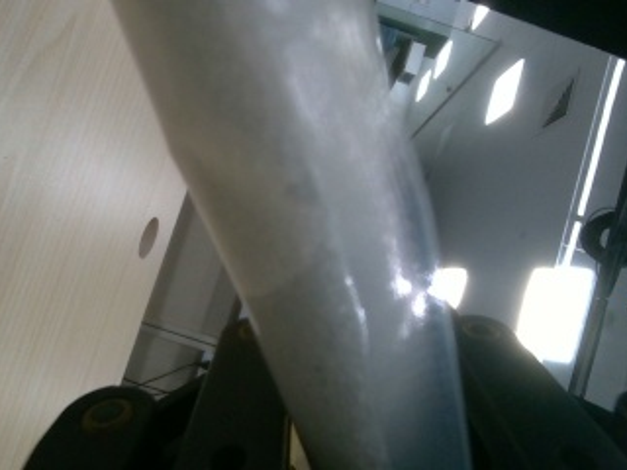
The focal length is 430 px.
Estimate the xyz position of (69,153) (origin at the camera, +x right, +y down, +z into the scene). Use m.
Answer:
(-0.163, -0.054, 0.279)

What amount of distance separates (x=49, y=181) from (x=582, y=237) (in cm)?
316.1

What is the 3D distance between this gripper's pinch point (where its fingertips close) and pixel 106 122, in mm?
277

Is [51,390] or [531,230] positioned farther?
[531,230]

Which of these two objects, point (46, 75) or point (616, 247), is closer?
point (46, 75)

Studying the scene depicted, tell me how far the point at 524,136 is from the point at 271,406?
3.694m

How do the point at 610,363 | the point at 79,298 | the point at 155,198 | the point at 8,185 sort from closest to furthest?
the point at 8,185
the point at 79,298
the point at 155,198
the point at 610,363

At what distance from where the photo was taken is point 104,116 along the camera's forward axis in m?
0.309

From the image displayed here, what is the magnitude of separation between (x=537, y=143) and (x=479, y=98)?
74.2cm

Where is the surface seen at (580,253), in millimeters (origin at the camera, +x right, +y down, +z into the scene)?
(1720, 121, 2768)

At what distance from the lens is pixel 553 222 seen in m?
2.955

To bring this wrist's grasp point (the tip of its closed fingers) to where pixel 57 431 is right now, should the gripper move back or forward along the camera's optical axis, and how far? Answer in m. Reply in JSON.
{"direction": "back", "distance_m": 0.055}

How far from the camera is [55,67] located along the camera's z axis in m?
0.237

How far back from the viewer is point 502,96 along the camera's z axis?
138.64 inches

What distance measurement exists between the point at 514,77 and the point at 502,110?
27.2 cm

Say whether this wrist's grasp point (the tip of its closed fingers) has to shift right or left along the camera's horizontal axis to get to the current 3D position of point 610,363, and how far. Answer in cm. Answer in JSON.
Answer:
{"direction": "right", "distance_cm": 180.3}

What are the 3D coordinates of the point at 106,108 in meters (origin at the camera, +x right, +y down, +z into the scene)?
(-0.152, -0.093, 0.308)

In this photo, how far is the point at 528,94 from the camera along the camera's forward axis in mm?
3353

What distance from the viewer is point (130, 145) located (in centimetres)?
37.3

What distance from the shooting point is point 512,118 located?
134.32 inches

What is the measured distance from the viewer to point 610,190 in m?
2.830

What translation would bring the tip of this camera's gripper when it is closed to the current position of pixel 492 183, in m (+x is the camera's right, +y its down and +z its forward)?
(1.406, -0.418, 3.275)

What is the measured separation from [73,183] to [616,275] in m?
3.094

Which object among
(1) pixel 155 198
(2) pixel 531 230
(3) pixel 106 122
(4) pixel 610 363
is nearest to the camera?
(3) pixel 106 122

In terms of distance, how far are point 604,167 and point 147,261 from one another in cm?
317.7

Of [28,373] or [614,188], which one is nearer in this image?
[28,373]

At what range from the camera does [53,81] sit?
0.238 metres
